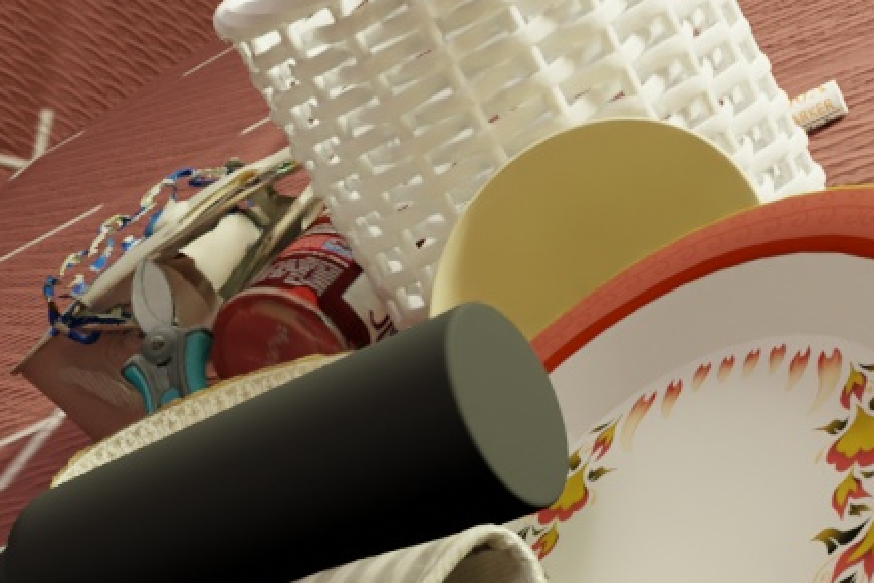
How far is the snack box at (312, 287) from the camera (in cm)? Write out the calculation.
Edges: (207, 375), (371, 282)
Physical size ≈ 9.0 cm
Apparent size = √((371 - 207)² + (375 - 282)²) = 189 px
Focal length ≈ 1840 px
Distance = focal length · physical size / apparent size = 1840 · 9.0 / 189 = 87.6 cm
